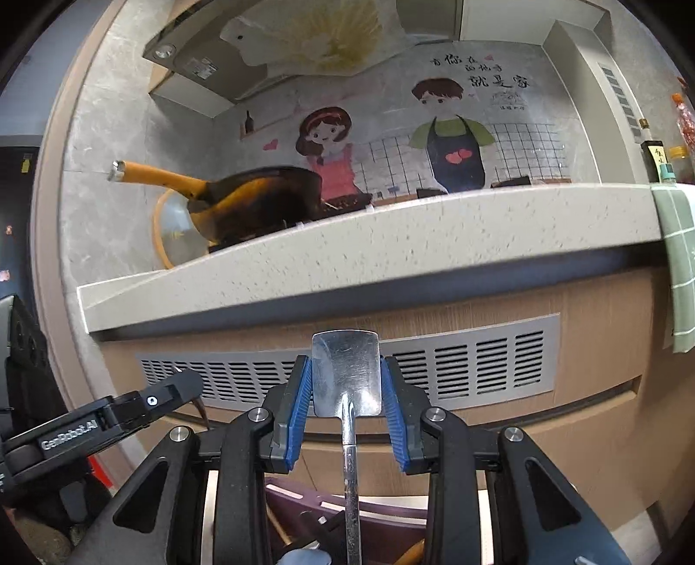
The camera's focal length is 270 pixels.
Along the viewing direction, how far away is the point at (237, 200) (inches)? That's 16.9 inches.
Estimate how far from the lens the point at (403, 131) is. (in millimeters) The depth is 687 millimeters.
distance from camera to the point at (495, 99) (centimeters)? Maybe 57.7 centimeters.
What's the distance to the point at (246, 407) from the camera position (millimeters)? 291 millimeters, roughly.
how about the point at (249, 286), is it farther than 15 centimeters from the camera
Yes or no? Yes
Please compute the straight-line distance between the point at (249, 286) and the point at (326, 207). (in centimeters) About 62.7 centimeters.
